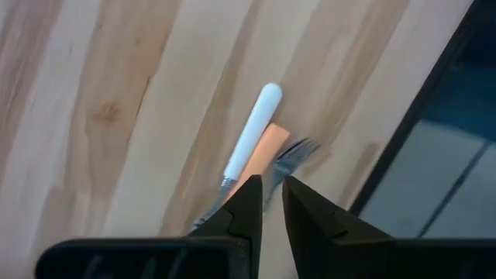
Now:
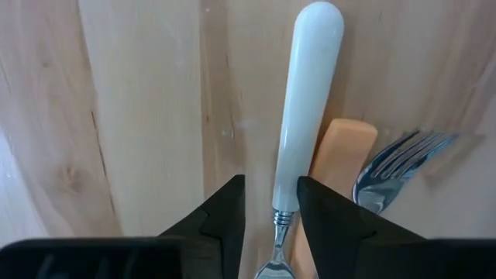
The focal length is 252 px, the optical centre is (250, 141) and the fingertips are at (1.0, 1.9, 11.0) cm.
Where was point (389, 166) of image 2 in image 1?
[291, 155]
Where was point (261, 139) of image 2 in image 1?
[235, 123]
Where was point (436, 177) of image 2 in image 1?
[309, 170]
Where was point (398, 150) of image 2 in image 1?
[294, 149]
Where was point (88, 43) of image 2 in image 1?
[169, 39]
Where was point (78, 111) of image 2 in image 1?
[140, 73]
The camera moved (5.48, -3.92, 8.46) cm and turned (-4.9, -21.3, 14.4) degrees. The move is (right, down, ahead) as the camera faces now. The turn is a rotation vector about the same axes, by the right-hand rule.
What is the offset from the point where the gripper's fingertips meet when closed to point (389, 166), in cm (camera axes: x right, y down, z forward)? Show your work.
In image 1: (291, 155)
Lens distortion: small
Without the rotation = (291, 155) rotated by (4.9, 21.3, -14.4) degrees = (397, 109)
Parallax in y = 109 - 166 = -57 px
Pixels from centre = 109 - 141 = -32 px
Depth = (focal length * move down - pixels from centre * move ahead) / parallax = (252 * (-3.92) - (-32) * 8.46) / (-57) = (-987.84 - (-270.72)) / (-57) = -717.12 / (-57) = 12.6 cm
Right of the camera = (x - centre x) * depth / focal length = (389 - 250) * 12.6 / 252 = 6.9 cm
Down from the camera = (y - centre y) * depth / focal length = (166 - 141) * 12.6 / 252 = 1.2 cm
Offset = (right, down, depth) - fingertips = (6.9, 1.2, 12.6) - (1.0, 1.9, 11.0) = (5.9, -0.7, 1.6) cm
Between the fingers? no
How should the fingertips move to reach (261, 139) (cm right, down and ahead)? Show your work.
In image 1: (235, 123)
Lens distortion: small
Without the rotation = (235, 123) rotated by (4.9, 21.3, -14.4) degrees = (323, 92)
Parallax in x = 323 - 261 = 62 px
Pixels from centre = 323 - 250 = 73 px
Depth = (focal length * move right - pixels from centre * move ahead) / parallax = (252 * 5.48 - 73 * 8.46) / 62 = (1380.96 - 617.58) / 62 = 763.38 / 62 = 12.3 cm
Right of the camera = (x - centre x) * depth / focal length = (261 - 250) * 12.3 / 252 = 0.5 cm
Down from the camera = (y - centre y) * depth / focal length = (139 - 141) * 12.3 / 252 = -0.1 cm
Offset = (right, down, depth) - fingertips = (0.5, -0.1, 12.3) - (1.0, 1.9, 11.0) = (-0.5, -2.0, 1.3) cm
Between the fingers? no
